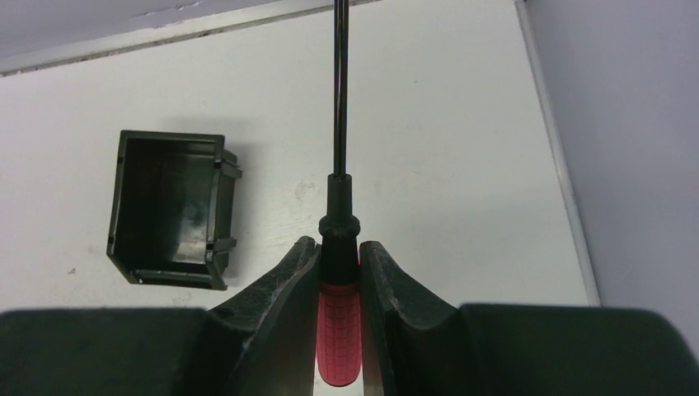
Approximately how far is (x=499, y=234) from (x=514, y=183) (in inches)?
2.76

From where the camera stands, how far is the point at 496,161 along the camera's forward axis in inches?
18.41

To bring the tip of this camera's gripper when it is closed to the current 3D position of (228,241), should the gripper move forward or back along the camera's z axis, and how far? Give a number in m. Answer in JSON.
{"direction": "forward", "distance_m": 0.283}

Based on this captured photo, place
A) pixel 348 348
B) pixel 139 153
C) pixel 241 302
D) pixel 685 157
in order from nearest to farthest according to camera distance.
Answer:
pixel 241 302
pixel 348 348
pixel 685 157
pixel 139 153

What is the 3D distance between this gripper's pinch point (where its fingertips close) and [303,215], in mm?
322

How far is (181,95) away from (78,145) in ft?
0.512

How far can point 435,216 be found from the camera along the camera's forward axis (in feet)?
1.522

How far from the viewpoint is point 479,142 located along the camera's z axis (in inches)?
18.49

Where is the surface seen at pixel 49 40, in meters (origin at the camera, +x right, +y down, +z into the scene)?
(-0.412, -0.217, 0.490)

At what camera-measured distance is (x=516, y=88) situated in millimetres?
474

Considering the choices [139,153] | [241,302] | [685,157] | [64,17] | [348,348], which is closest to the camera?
[241,302]

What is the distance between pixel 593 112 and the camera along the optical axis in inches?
17.43

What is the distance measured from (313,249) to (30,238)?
54.1 centimetres

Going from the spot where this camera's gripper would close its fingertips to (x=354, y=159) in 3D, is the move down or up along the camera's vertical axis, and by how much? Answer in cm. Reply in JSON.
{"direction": "up", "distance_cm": 6.8}

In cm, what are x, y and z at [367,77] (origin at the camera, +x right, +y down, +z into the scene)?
(2.7, -16.0, 47.8)

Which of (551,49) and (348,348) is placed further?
(551,49)

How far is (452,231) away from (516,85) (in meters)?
0.214

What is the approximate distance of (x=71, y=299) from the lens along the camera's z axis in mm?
464

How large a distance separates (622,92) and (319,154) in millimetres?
357

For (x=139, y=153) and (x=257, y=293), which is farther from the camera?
(x=139, y=153)

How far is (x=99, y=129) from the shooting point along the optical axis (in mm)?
481

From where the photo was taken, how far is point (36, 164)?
47.9 cm

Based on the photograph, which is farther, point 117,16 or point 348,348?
point 117,16

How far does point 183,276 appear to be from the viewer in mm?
421

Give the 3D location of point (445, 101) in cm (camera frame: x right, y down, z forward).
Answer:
(13.1, -12.8, 47.4)

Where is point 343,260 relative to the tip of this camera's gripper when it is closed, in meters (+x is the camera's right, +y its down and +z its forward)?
(0.002, 0.005, -0.017)

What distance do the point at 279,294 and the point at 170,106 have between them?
480 mm
